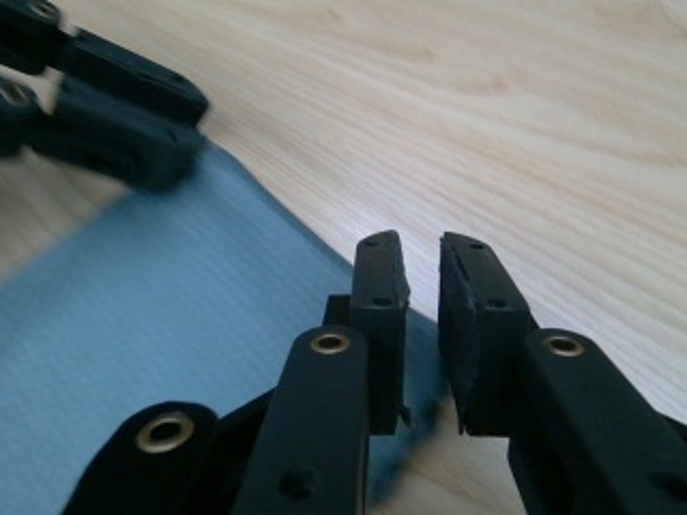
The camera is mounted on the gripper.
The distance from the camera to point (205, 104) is 15.6cm.
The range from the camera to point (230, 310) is 13.6cm.
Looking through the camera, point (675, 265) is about 12.4cm away.
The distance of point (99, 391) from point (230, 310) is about 3.9cm.
